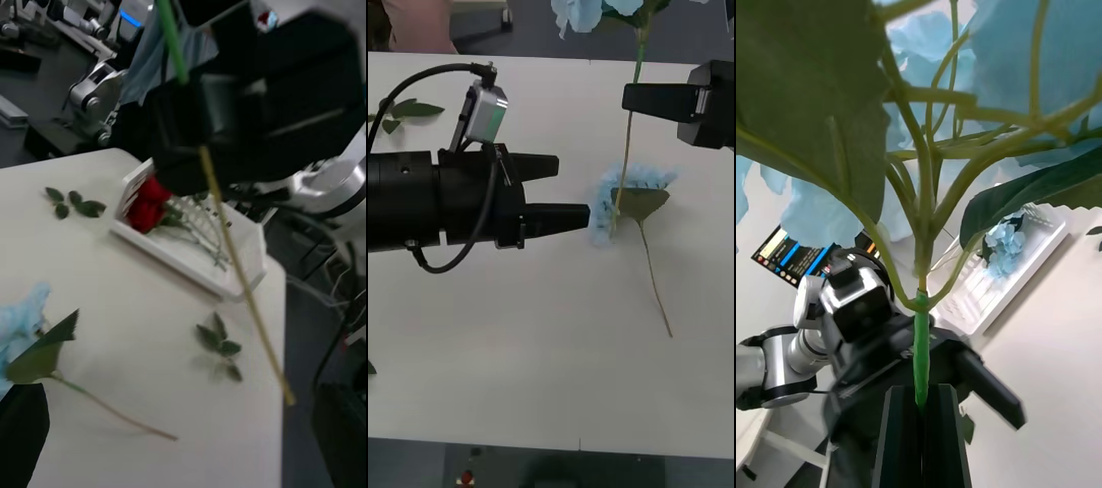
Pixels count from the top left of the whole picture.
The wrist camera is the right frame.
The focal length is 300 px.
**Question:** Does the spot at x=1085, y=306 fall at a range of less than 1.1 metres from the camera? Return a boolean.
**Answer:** true

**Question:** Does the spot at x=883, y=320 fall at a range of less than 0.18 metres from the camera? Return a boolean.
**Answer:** false

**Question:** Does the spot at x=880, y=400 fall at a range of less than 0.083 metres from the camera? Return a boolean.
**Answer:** false

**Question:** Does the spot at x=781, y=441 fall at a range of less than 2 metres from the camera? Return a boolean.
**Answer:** false

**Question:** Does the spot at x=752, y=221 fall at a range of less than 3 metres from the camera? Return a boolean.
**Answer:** true

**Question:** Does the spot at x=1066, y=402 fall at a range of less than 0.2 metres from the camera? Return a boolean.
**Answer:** false

